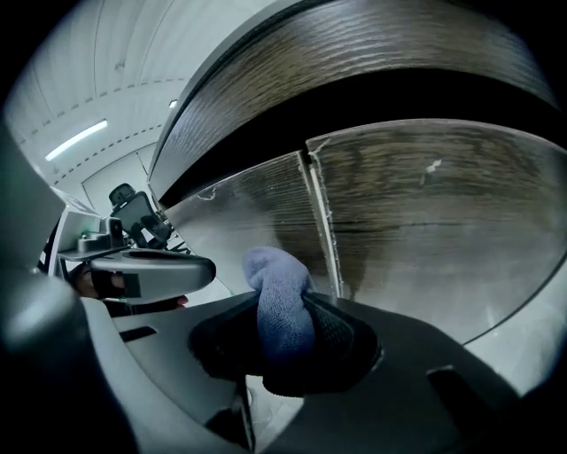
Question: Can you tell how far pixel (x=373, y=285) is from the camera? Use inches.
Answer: 4.9 inches.

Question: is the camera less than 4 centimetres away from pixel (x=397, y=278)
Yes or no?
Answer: No.

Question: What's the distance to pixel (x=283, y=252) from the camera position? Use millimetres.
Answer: 116 millimetres.

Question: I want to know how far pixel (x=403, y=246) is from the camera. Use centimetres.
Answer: 8.4 centimetres.

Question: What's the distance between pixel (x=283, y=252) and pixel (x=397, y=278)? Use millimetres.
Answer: 115 millimetres.

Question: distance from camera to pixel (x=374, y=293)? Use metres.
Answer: 0.130 metres.

